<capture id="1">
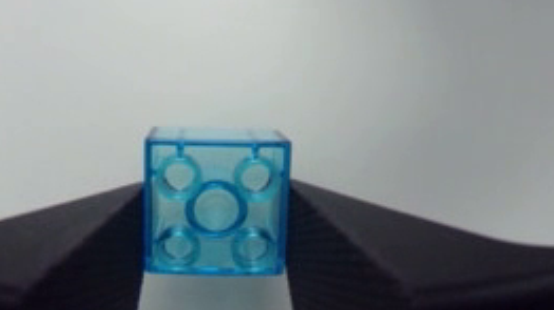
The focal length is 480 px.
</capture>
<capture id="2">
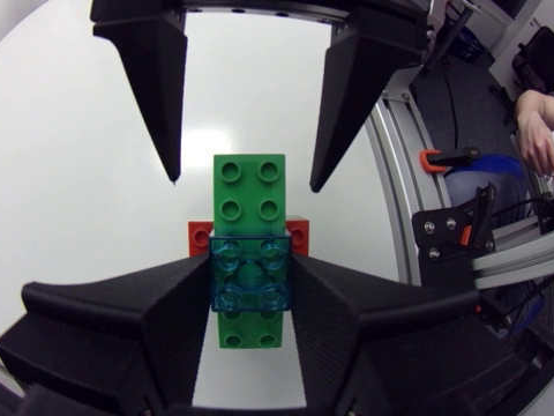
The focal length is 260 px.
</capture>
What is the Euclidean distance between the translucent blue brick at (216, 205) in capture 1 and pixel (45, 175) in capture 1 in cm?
7.1cm
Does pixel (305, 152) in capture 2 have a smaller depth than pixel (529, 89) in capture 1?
no
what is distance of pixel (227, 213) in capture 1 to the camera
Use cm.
10.6cm
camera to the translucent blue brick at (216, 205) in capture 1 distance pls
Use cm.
10.5cm
